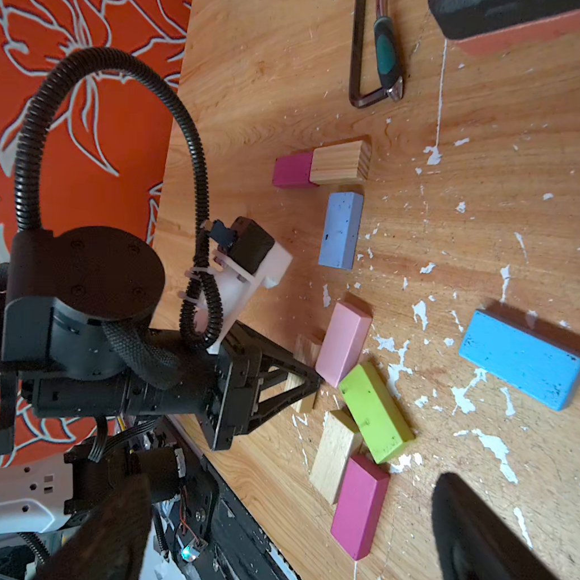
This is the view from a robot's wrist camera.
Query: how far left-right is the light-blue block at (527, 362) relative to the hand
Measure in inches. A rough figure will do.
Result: Close to 5 inches to the right.
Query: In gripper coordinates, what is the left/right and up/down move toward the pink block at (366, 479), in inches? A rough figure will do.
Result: You'd move 2 inches to the right and 6 inches down.
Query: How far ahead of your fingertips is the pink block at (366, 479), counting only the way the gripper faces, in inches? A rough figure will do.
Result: Roughly 5 inches.
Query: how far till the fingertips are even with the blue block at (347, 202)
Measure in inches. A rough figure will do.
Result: 10 inches or so.
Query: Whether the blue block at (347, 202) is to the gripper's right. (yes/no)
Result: yes
